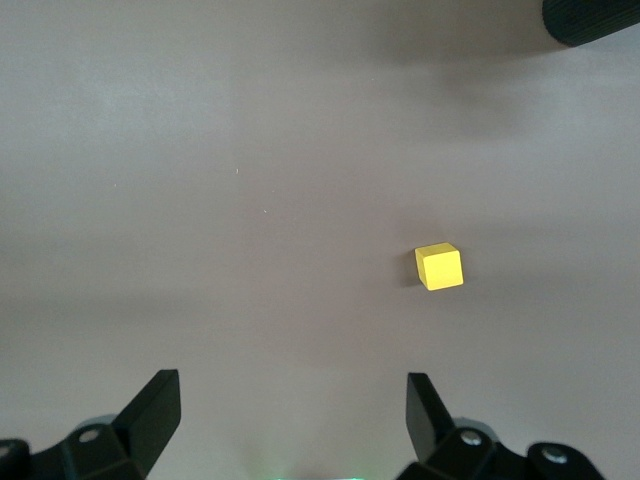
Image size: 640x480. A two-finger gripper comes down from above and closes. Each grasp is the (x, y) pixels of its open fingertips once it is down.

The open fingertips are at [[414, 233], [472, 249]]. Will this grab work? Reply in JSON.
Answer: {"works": false, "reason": "slips"}

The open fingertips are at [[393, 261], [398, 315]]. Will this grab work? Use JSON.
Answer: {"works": false, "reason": "misses"}

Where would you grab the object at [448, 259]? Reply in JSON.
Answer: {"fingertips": [[407, 267], [465, 261]]}

